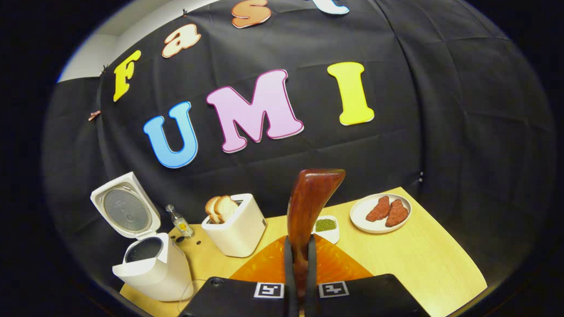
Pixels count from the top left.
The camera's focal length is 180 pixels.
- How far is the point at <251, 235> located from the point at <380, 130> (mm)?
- About 703 millimetres apart.
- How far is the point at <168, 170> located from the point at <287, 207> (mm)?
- About 652 millimetres apart.
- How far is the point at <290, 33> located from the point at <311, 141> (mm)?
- About 565 millimetres apart.
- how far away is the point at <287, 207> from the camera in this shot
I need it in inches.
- About 31.3 inches.
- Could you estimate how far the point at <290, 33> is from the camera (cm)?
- I'd say 57.0 centimetres.
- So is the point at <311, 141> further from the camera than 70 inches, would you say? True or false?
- False.
